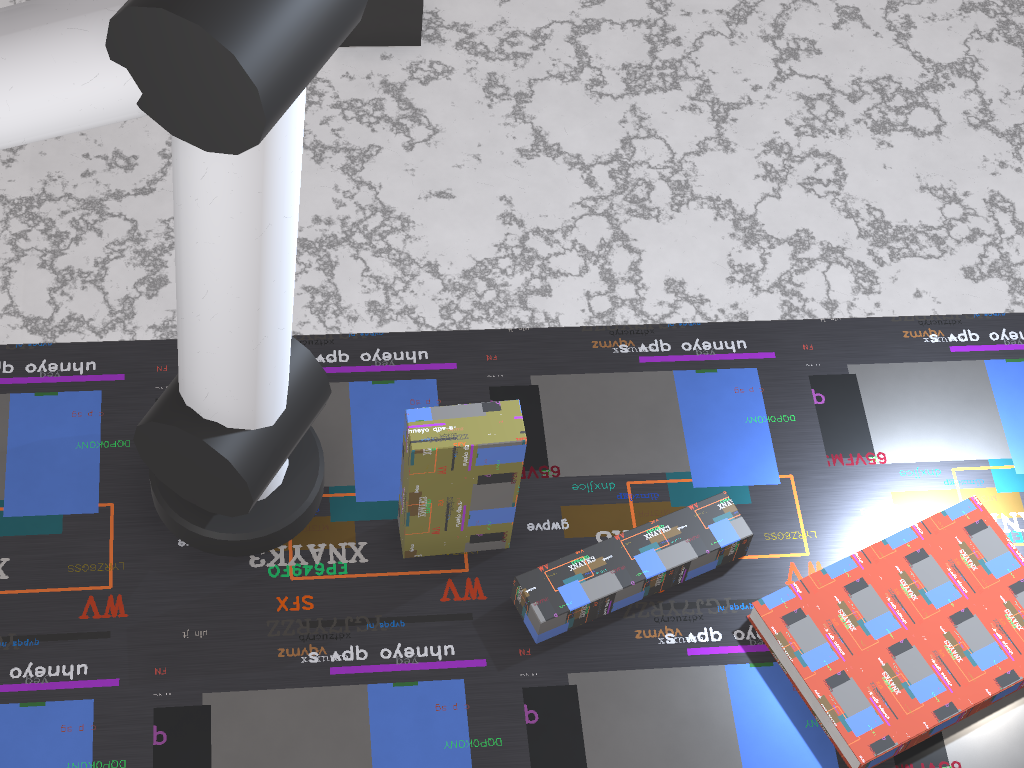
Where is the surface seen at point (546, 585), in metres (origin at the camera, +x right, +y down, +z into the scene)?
(0.028, 0.162, 1.531)

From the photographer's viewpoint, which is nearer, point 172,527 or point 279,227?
point 279,227

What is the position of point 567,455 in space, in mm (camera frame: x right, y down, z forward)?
(48, 62, 1646)

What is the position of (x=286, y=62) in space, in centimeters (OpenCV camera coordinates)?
(-13.0, -18.5, 109.8)

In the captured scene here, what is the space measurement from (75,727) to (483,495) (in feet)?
1.189

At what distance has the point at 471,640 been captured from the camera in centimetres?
153.9

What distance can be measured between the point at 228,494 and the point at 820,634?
1.602 ft

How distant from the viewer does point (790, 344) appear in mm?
1733

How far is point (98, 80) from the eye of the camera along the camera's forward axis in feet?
3.723

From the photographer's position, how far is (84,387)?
64.70 inches

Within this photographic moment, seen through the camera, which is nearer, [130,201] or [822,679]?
[822,679]

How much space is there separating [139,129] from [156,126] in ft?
0.080

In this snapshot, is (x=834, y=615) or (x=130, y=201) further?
(x=130, y=201)

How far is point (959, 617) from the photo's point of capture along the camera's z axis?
1.561 meters

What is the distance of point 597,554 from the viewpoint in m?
1.550

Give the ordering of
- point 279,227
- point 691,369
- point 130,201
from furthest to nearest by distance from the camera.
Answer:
1. point 130,201
2. point 691,369
3. point 279,227

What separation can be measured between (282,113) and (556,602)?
0.545m

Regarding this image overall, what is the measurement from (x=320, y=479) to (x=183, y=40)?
0.567 meters

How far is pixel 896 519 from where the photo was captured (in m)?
1.637

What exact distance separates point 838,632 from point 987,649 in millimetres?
122

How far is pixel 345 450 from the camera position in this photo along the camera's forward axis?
5.347 ft

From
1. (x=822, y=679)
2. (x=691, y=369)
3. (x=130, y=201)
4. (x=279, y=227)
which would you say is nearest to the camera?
(x=279, y=227)

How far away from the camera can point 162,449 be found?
58.36 inches
